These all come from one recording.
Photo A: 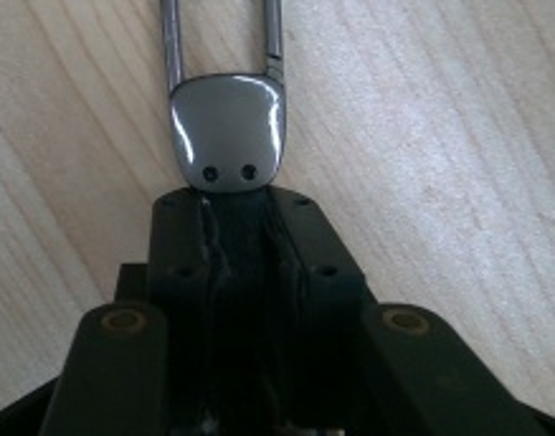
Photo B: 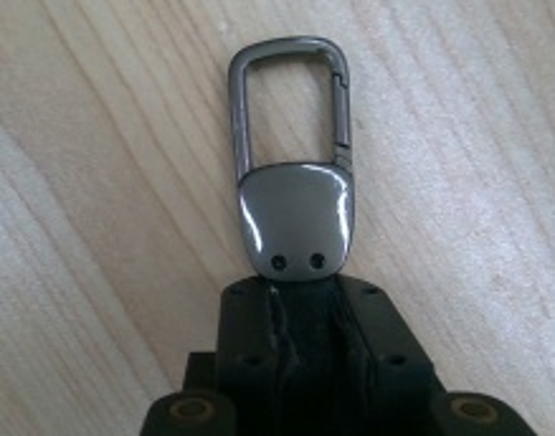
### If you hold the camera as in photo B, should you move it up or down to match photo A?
down

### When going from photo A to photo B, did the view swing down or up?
up

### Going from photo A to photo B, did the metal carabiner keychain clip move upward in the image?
no

